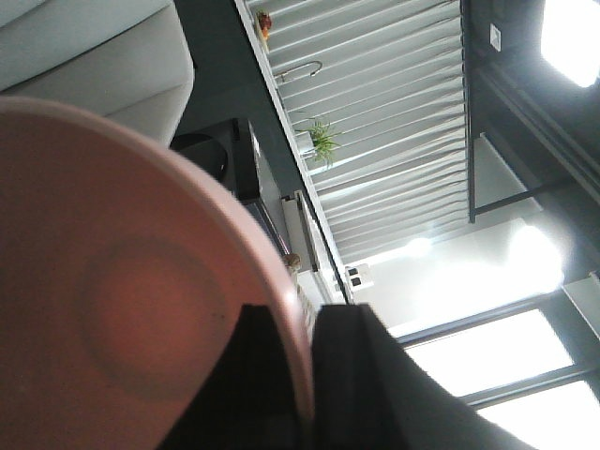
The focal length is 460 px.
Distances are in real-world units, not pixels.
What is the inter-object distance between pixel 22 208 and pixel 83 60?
1017mm

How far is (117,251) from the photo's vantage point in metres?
0.157

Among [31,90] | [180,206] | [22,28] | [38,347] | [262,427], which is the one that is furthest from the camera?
[31,90]

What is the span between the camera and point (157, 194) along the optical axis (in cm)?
13.7

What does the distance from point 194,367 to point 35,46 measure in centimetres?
103.4

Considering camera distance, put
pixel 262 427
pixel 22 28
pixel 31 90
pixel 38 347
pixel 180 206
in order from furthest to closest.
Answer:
1. pixel 31 90
2. pixel 22 28
3. pixel 38 347
4. pixel 180 206
5. pixel 262 427

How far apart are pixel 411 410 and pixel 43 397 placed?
5.45 inches

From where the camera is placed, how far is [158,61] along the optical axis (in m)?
1.073

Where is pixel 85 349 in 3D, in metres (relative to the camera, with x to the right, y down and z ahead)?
(-0.074, 0.047, 0.163)

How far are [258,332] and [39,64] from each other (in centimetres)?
111.3

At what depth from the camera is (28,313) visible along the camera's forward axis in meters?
0.158

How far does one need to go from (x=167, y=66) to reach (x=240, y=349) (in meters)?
1.099

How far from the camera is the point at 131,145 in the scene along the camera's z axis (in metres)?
0.106

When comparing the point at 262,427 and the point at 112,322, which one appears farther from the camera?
the point at 112,322

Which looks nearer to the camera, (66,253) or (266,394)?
(266,394)

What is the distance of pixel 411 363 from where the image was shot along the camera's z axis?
0.084 m

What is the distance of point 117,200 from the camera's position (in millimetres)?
143

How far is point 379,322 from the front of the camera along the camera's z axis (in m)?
0.098

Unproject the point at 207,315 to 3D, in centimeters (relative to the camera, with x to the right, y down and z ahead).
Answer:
(-3.1, 3.5, 15.8)

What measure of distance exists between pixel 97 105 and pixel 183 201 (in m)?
1.051

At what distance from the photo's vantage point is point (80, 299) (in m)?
0.162

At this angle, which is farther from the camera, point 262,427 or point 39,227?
point 39,227

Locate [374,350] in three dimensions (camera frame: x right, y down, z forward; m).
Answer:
(0.015, 0.026, 0.087)
